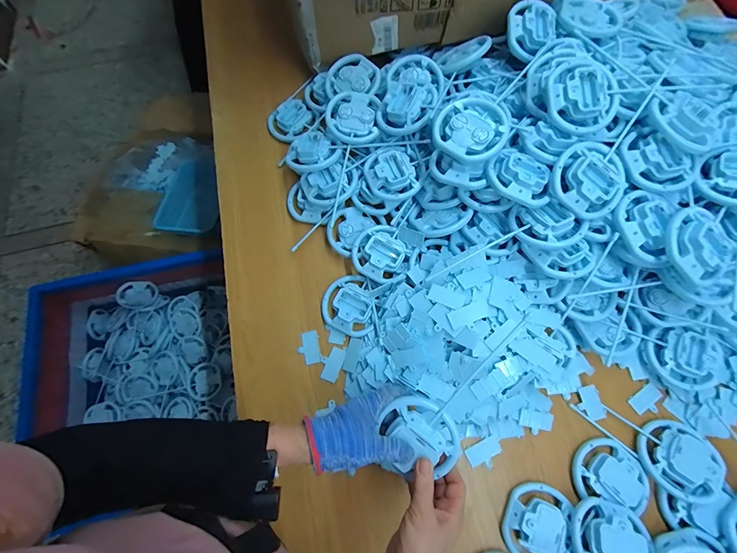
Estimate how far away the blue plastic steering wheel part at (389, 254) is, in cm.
54.0
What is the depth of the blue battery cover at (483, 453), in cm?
48.6
